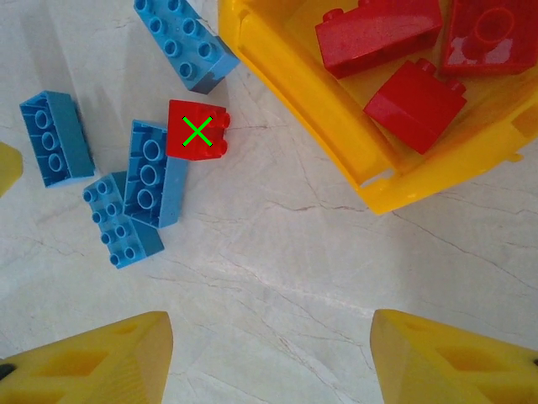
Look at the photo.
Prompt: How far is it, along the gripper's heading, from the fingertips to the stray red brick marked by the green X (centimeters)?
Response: Around 11.3 cm to go.

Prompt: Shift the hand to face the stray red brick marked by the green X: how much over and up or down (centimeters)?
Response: That's 3.9 cm left and 2.8 cm up.

